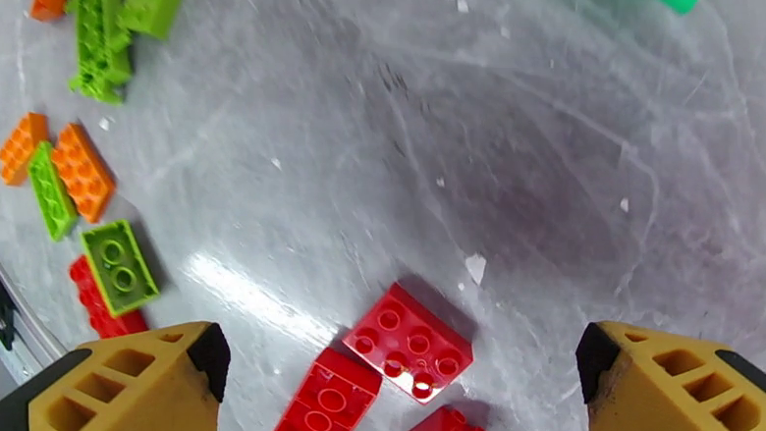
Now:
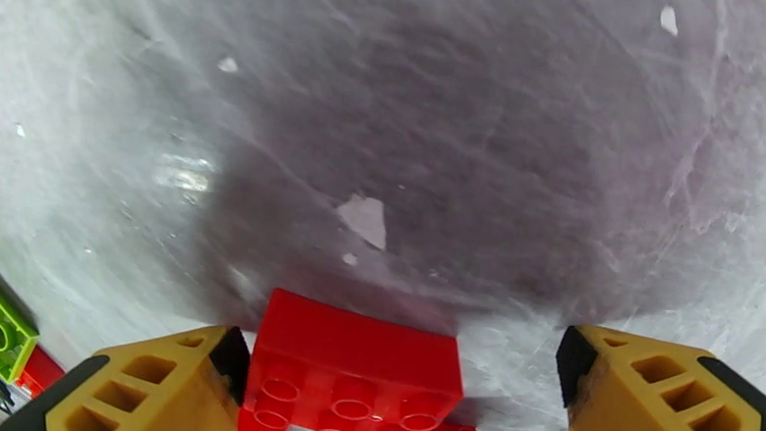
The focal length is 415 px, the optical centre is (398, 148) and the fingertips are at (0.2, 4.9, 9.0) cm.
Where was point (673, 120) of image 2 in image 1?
[622, 251]
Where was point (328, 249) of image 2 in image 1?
[453, 279]
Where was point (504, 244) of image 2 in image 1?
[533, 295]
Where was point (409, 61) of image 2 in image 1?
[514, 202]
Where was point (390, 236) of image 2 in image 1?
[484, 278]
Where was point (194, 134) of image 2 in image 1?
[410, 207]
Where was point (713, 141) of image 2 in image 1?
[644, 267]
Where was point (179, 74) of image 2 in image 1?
[414, 177]
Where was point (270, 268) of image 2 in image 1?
[418, 284]
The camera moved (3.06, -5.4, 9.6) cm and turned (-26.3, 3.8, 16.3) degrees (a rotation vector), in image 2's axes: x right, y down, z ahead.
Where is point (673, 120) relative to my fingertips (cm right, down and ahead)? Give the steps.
Same point in image 1: (622, 251)
Lens distortion: too large to triangulate
Depth: about 7.5 cm
Right of the camera: about 6.0 cm
Down from the camera: about -0.6 cm
Offset = (right, down, depth) - fingertips = (6.0, -0.6, 7.5) - (0.2, 4.9, 9.0) = (5.8, -5.5, -1.5) cm
Between the fingers? no
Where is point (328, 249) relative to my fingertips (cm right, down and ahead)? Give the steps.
Same point in image 1: (453, 279)
Lens distortion: small
With the camera's turn undone = (453, 279) rotated by (26.3, -3.8, -16.3) degrees = (430, 70)
Disparity in y = 70 - 249 = -179 px
Pixels from centre = 70 - 148 = -78 px
Depth = (focal length * move down - pixels from centre * move ahead) / disparity = (415 * (-5.4) - (-78) * 9.6) / (-179) = (-2241 - (-748.8)) / (-179) = -1492.2 / (-179) = 8.3 cm
Right of the camera = (x - centre x) * depth / focal length = (328 - 398) * 8.3 / 415 = -1.4 cm
Down from the camera = (y - centre y) * depth / focal length = (249 - 148) * 8.3 / 415 = 2.0 cm
Offset = (right, down, depth) - fingertips = (-1.4, 2.0, 8.3) - (0.2, 4.9, 9.0) = (-1.6, -2.9, -0.7) cm
Between the fingers? no
